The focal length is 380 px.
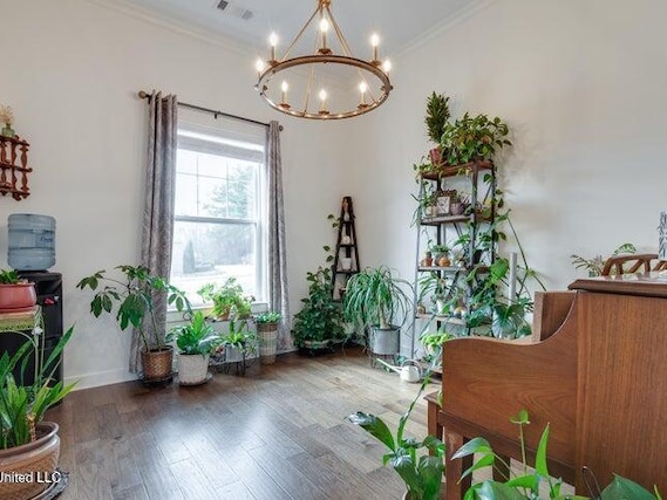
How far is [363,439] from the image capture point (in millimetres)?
2316

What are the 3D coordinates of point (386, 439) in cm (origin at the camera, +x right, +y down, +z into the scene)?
(17, 62, 122)

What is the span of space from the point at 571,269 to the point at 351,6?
2.84 metres

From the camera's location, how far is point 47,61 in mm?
3016

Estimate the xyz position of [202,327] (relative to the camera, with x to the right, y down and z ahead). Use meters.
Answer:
(-1.18, 0.69, 3.37)

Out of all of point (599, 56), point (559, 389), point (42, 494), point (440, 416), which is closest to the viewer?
point (559, 389)

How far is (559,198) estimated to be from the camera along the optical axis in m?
2.85

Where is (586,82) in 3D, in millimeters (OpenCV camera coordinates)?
(1807, -1197, 2702)

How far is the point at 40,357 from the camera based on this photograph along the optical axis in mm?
2606

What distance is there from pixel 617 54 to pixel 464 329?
2251 mm

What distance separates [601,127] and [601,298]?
2.43 meters

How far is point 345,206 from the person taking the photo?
15.3ft

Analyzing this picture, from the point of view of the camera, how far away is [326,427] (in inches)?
97.3

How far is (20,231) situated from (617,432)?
3.41 meters

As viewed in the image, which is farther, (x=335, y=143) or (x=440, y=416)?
(x=335, y=143)

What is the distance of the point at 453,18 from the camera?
3.53 meters

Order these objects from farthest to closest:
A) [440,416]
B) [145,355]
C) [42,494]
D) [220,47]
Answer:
[220,47]
[145,355]
[42,494]
[440,416]

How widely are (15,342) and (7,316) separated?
0.62 meters

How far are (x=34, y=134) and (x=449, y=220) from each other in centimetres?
347

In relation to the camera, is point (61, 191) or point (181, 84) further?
point (181, 84)

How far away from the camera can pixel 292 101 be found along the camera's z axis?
14.3 feet

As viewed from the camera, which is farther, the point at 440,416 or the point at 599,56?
the point at 599,56

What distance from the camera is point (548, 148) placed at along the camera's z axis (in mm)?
2918
